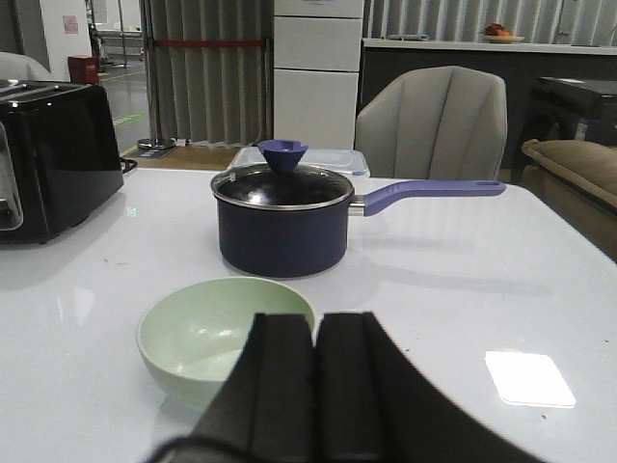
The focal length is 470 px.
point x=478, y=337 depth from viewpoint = 17.9in
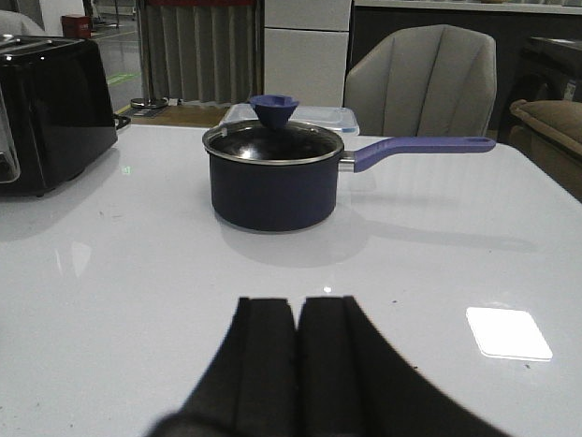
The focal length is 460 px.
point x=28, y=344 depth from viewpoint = 14.4in
